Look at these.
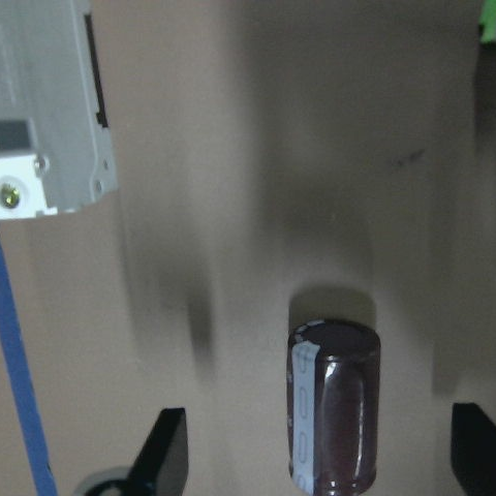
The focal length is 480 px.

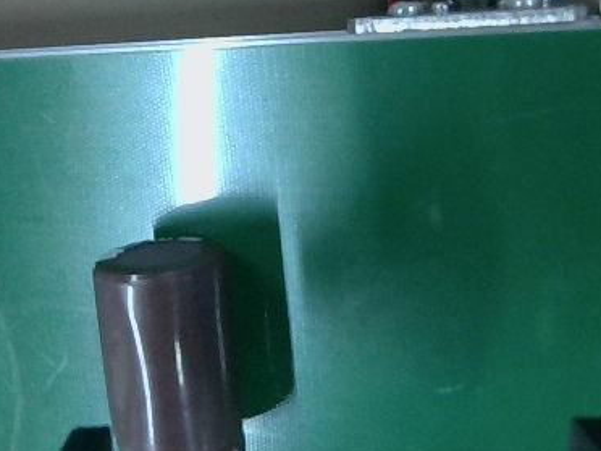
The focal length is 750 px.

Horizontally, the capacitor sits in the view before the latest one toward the right.
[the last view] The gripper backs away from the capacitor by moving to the right.
